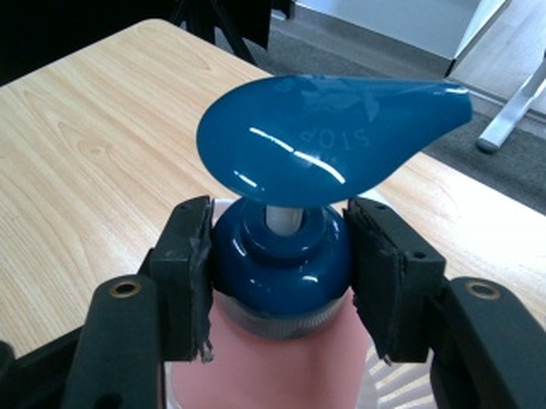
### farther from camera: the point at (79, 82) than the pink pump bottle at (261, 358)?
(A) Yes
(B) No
A

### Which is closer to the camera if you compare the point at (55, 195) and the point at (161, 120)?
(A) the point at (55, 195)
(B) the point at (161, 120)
A

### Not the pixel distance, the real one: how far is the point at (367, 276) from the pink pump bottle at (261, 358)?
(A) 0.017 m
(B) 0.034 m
B

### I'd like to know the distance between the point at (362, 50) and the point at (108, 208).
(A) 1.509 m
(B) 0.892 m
A

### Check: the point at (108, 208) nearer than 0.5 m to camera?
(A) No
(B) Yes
B

